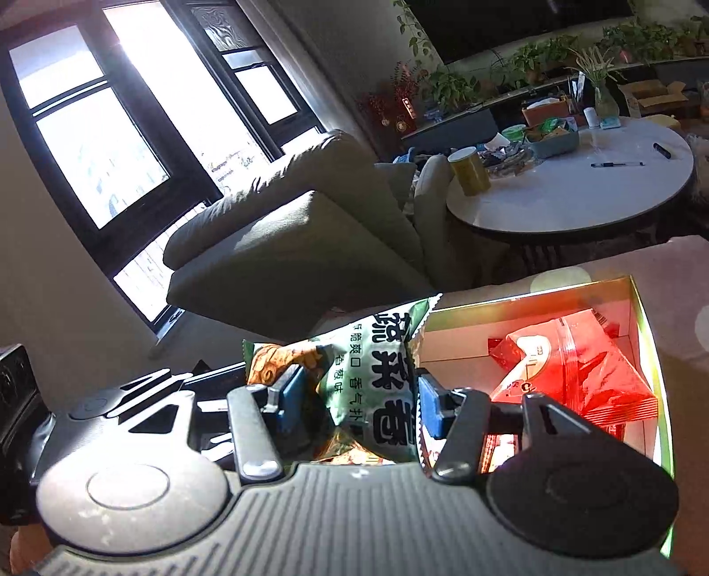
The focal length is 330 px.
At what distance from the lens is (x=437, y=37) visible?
1.673 m

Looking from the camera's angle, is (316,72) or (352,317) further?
(316,72)

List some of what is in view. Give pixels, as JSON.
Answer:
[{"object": "green box", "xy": [644, 323]}]

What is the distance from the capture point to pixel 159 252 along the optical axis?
1123 mm

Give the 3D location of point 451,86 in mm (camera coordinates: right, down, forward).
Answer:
(600, -1336, 1747)

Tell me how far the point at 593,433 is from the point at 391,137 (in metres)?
2.397

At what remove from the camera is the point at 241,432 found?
0.069 meters

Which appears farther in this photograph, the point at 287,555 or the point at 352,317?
the point at 352,317

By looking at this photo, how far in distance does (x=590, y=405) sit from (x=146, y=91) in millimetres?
1712

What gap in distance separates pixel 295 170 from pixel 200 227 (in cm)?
26.8

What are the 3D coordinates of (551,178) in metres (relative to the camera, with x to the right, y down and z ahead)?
(0.467, -0.280, 0.661)

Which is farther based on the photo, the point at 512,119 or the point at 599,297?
the point at 512,119

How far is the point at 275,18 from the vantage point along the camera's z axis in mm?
1608

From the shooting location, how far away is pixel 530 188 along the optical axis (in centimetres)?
67.8

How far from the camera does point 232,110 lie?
156.3 centimetres

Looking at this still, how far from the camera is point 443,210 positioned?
811 millimetres

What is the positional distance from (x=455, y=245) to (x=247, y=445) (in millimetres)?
814

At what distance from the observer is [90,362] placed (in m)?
0.733
